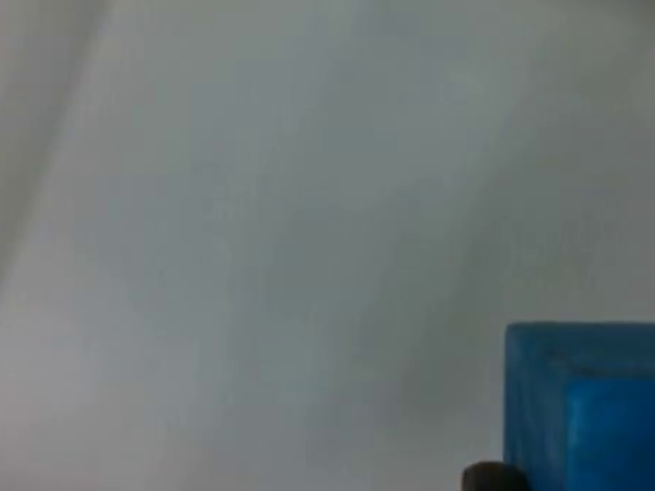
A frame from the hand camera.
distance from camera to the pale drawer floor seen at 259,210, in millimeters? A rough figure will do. 213
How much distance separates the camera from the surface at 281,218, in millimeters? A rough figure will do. 213
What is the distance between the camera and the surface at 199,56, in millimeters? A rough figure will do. 218
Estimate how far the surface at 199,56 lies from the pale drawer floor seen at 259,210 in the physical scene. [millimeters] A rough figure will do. 40
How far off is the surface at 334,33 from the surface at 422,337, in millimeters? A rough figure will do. 76
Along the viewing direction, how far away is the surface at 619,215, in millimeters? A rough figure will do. 202
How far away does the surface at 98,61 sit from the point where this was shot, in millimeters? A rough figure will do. 222
